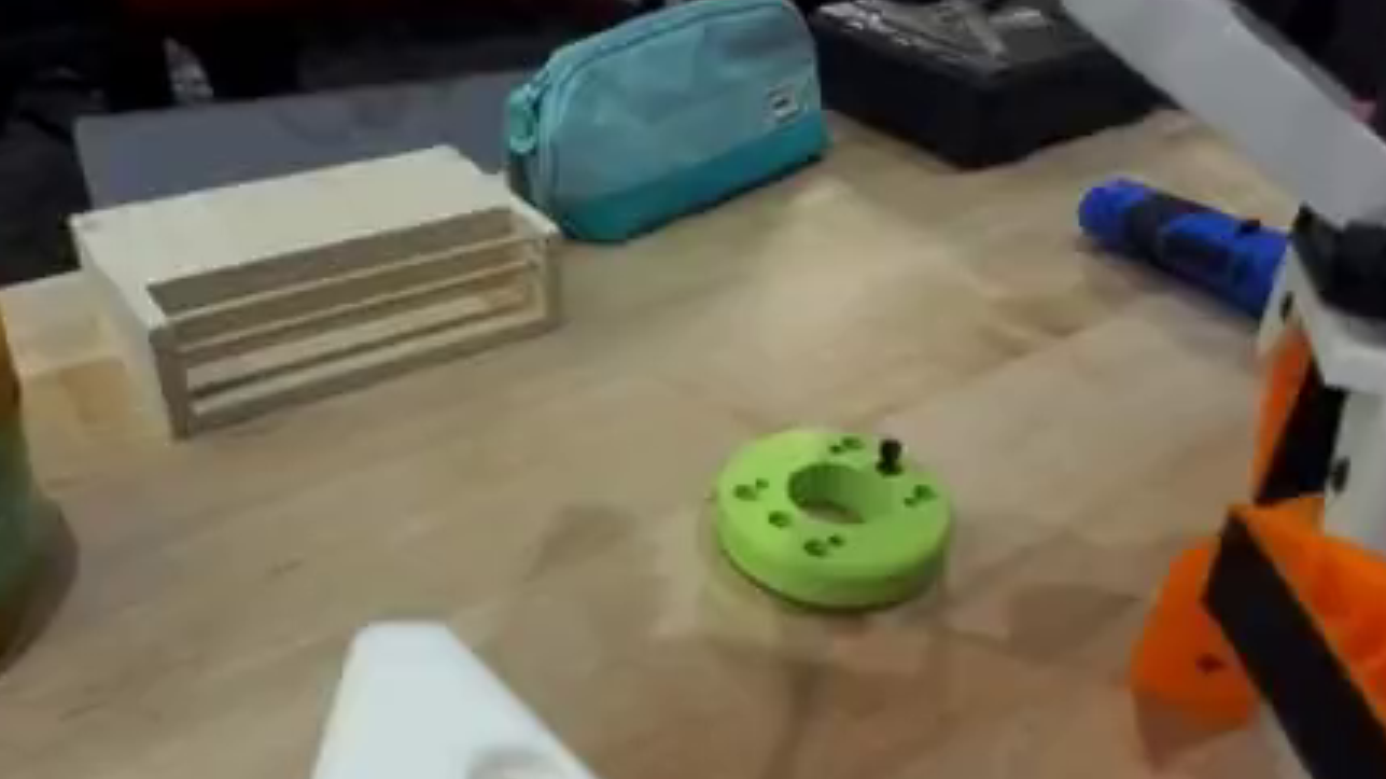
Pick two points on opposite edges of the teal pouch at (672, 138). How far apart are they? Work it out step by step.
Physical size ≈ 10.5 cm
Endpoints: (627, 25), (700, 208)
Apparent size = √((700 − 627)² + (208 − 25)²) = 197 px
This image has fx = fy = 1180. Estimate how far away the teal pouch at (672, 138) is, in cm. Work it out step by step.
Depth = focal length × physical size / apparent size = 1180 × 10.5 / 197 = 62.9 cm
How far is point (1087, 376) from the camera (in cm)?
56.4
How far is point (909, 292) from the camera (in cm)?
61.8
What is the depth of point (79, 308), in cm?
55.2
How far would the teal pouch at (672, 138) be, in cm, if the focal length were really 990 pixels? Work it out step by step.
Depth = focal length × physical size / apparent size = 990 × 10.5 / 197 = 52.8 cm
